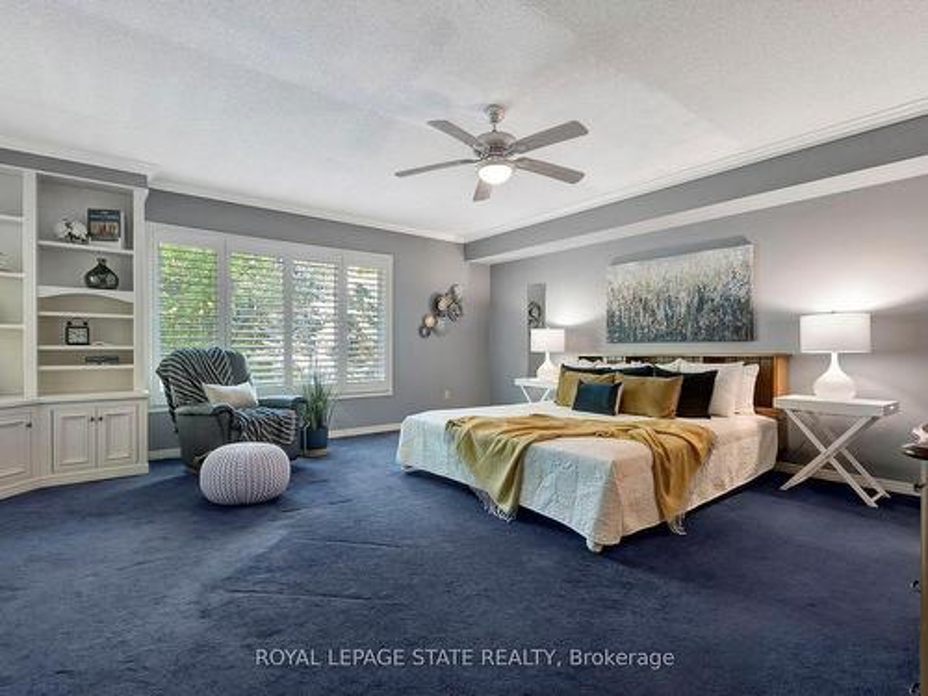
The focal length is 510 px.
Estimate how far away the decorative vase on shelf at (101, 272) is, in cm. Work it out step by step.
Edges: (83, 278), (119, 278)
Actual span ≈ 29.9 cm
Span in pixels = 119 - 83 = 36 px
Distance from the camera = focal length * actual span / span in pixels = 510 * 29.9 / 36 = 423.6 cm
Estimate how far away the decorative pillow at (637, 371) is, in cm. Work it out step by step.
Edges: (615, 371), (654, 371)
Actual span ≈ 34.6 cm
Span in pixels = 654 - 615 = 39 px
Distance from the camera = focal length * actual span / span in pixels = 510 * 34.6 / 39 = 452.5 cm
